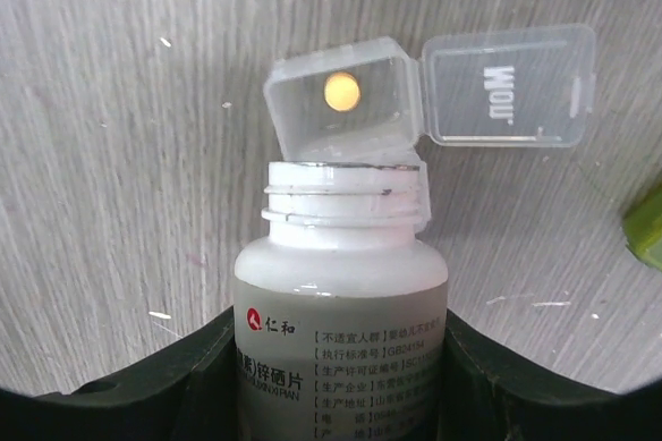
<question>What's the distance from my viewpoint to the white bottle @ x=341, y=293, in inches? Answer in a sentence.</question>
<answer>Looking through the camera, the white bottle is about 3.6 in away.</answer>
